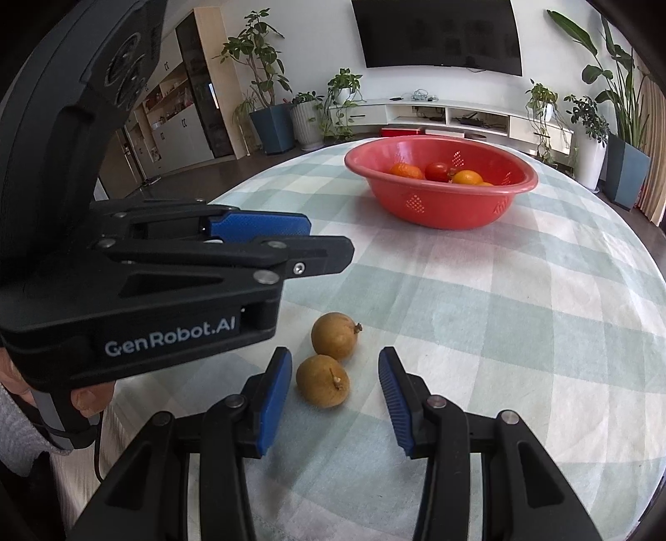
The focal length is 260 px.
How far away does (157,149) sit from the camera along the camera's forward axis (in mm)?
3249

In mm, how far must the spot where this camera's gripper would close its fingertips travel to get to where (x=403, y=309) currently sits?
60

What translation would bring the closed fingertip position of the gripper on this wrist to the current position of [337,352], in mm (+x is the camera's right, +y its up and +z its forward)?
(0, 4, 2)

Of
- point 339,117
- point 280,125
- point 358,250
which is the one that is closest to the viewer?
point 358,250

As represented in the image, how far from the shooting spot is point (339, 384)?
0.114m

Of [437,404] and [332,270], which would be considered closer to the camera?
[437,404]

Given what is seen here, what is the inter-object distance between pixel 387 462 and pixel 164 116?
16.170ft

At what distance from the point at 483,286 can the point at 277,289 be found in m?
0.156

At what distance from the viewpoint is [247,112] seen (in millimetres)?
2240

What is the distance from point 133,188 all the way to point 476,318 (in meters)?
5.897

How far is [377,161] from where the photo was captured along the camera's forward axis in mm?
268

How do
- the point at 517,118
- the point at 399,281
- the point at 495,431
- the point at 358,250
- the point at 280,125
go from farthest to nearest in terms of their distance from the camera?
1. the point at 280,125
2. the point at 517,118
3. the point at 358,250
4. the point at 399,281
5. the point at 495,431

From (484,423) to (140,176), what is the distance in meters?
6.073

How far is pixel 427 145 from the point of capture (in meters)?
0.275

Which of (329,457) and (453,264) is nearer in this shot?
(329,457)

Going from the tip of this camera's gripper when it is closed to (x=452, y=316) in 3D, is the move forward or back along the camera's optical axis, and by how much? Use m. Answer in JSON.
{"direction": "forward", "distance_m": 0.022}

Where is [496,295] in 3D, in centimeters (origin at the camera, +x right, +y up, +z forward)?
(11.4, -0.4, 15.4)

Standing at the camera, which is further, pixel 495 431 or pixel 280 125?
pixel 280 125

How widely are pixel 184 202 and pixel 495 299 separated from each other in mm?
207

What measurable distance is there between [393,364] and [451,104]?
2117mm

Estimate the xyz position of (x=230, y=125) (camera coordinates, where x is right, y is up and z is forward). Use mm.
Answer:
(-1242, 1960, 2411)

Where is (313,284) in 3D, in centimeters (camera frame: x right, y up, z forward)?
(-1.6, 0.4, 19.5)

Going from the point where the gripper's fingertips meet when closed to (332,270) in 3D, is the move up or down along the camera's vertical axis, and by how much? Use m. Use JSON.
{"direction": "up", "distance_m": 0.046}

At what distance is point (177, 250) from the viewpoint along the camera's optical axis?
66mm

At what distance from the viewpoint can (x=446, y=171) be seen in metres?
0.261

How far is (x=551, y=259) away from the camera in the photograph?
6.41 inches

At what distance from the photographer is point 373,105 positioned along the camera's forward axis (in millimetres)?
1641
